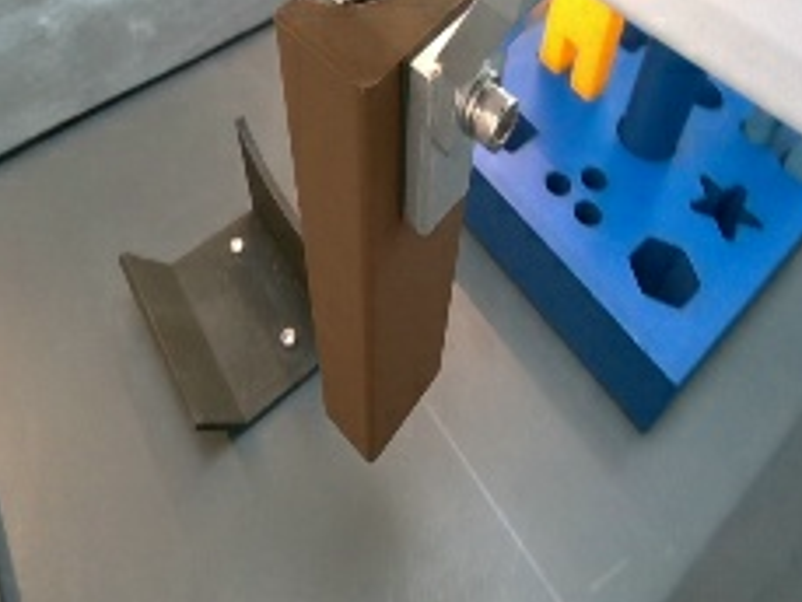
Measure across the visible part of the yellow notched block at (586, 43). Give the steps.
Actual size ≈ 5.6 cm
Opposite edges: (543, 31), (614, 51)
Size in pixels = √((614 − 543)² + (51 − 31)²) = 74 px
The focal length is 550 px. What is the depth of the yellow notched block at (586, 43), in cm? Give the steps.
Distance = focal length × actual size / size in pixels = 550 × 5.6 / 74 = 41.6 cm
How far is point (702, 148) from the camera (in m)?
0.397
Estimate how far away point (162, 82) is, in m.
0.517
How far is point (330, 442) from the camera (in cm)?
34.7
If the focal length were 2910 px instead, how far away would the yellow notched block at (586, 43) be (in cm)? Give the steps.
Distance = focal length × actual size / size in pixels = 2910 × 5.6 / 74 = 220.2 cm
